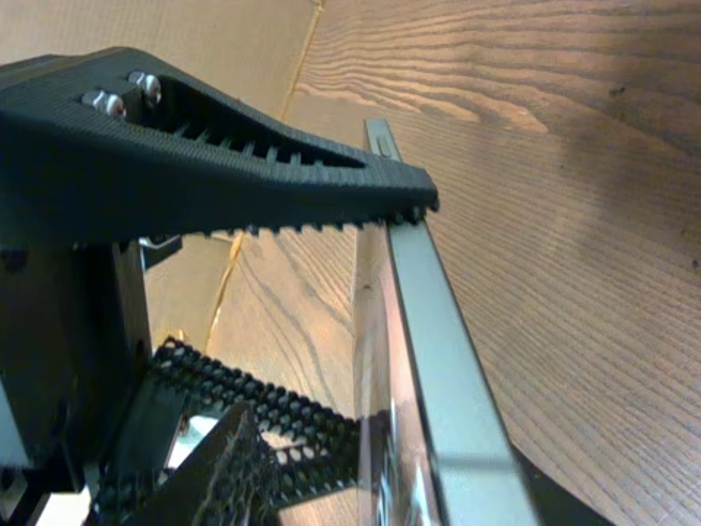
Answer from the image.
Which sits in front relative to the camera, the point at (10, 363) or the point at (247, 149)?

the point at (10, 363)

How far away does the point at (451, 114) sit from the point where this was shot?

0.346 m

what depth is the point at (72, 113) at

0.065 m

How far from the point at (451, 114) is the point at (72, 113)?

0.314 m

